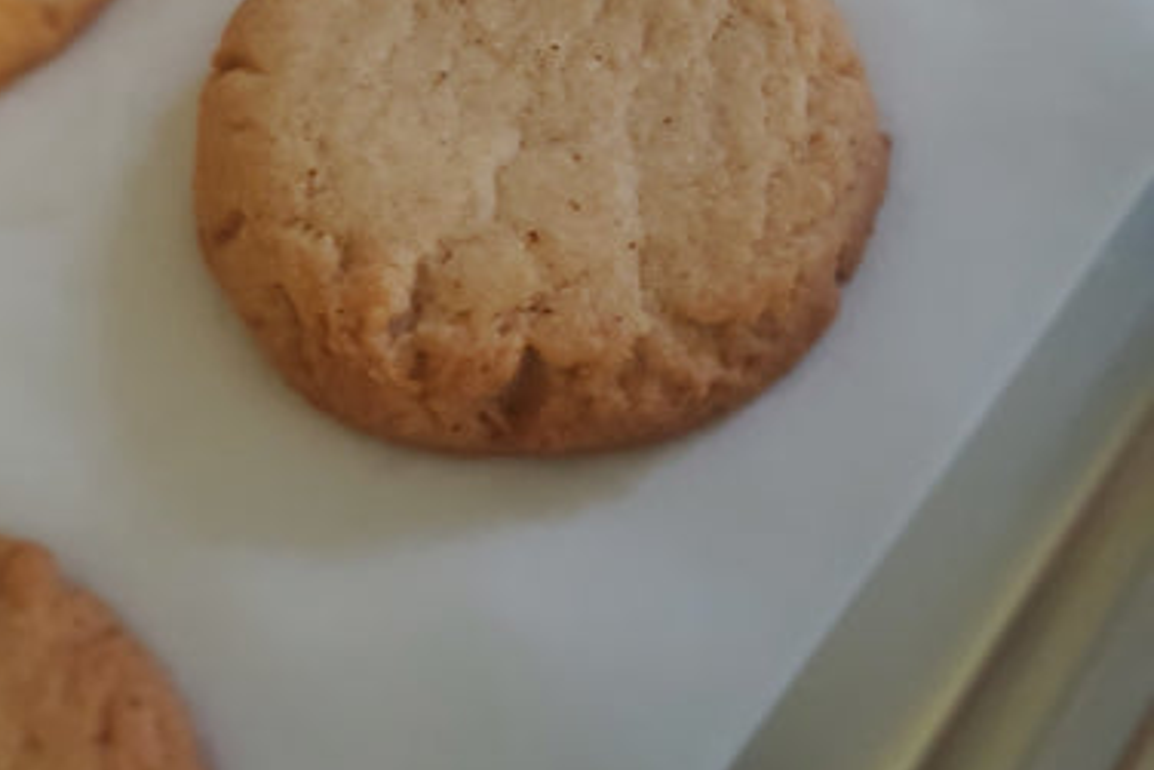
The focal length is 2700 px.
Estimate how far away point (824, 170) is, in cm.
25.1
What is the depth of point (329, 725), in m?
0.234
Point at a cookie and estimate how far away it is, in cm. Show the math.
Location: (535, 157)
Edges: (197, 188), (879, 133)
Size in the image = √((879 − 197)² + (188 − 133)²) = 684 px
Actual size ≈ 6.4 cm
Depth = focal length × actual size / size in the image = 2700 × 6.4 / 684 = 25.3 cm
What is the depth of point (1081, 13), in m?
0.265
